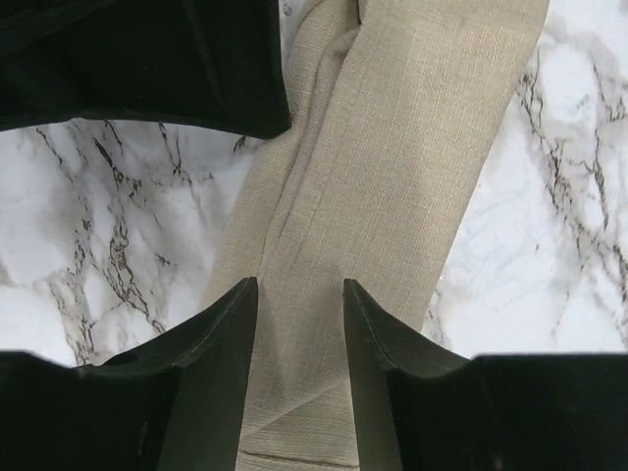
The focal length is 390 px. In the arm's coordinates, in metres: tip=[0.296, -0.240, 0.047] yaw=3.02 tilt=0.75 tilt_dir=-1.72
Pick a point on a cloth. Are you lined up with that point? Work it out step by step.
Cloth: at (399, 88)
Spot straight below the gripper: (300, 283)
Offset right in the image: about 0.039 m
Offset up in the image: about 0.076 m
Image right, in the arm's axes = (cos(yaw), sin(yaw)) = (cos(3.02), sin(3.02)) = (-0.993, 0.121)
Image up, in the arm's axes = (-sin(yaw), cos(yaw)) = (-0.121, -0.993)
Move = offset right * image right + offset up * image up = 0.039 * (-0.993, 0.121) + 0.076 * (-0.121, -0.993) = (-0.048, -0.071) m
Target = tip + move = (0.296, -0.240) + (-0.048, -0.071) = (0.248, -0.311) m
Distance to move = sqrt((-0.048)^2 + (-0.071)^2) = 0.086 m
Lined up (within 0.02 m)? 0.086 >= 0.02, so no
